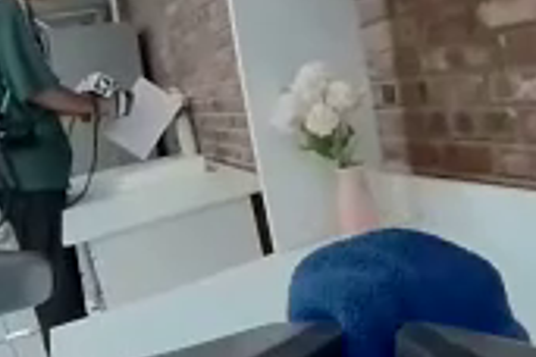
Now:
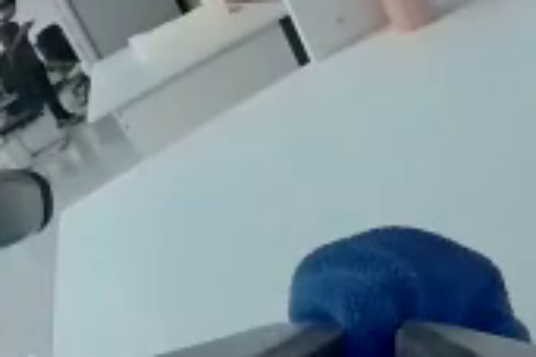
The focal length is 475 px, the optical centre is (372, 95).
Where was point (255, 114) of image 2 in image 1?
[225, 288]
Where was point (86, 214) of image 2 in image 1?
[76, 336]
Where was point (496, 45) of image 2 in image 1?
hidden
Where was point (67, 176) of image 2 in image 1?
hidden
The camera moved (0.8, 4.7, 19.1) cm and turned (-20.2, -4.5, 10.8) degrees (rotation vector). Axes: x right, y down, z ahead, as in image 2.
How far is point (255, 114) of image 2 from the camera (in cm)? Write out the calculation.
In image 1: (225, 288)
Lens distortion: too large to triangulate
Depth ≈ 53.2 cm
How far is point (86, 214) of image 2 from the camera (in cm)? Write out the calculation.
In image 1: (76, 336)
Lens distortion: too large to triangulate
Depth ≈ 45.9 cm
